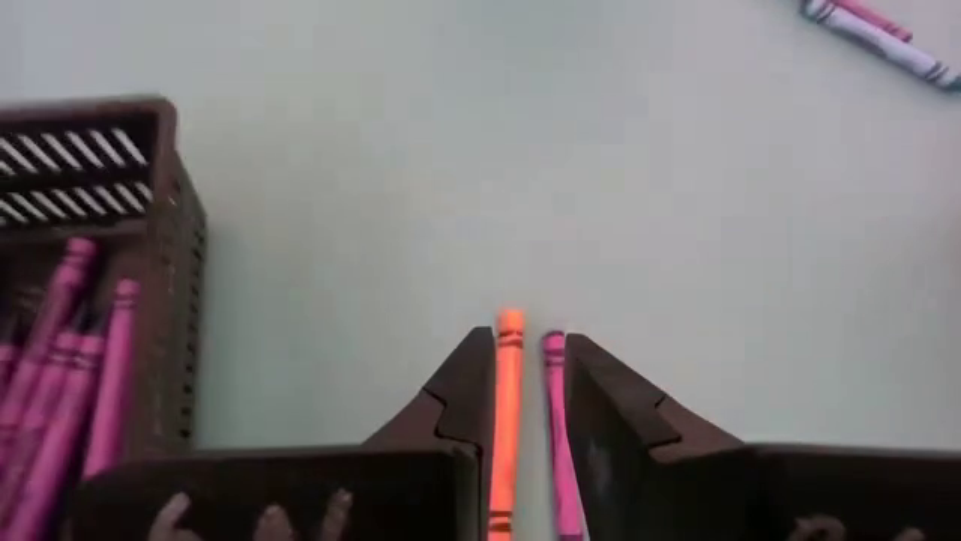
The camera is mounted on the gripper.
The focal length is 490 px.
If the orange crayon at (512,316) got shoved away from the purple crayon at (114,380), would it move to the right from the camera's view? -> yes
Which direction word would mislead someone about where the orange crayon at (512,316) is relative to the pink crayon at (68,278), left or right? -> left
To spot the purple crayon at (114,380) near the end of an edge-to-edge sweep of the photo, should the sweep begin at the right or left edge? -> right
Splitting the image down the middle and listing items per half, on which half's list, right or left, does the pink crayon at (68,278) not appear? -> right
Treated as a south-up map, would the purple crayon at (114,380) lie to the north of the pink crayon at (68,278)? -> yes
